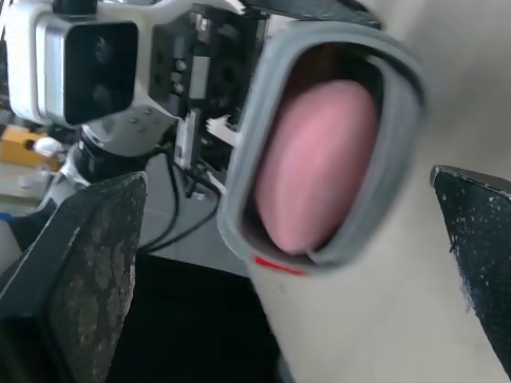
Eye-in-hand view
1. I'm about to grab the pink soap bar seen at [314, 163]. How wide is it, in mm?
24 mm.
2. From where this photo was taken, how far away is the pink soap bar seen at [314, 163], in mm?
93 mm.
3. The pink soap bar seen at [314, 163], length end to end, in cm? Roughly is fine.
4 cm.
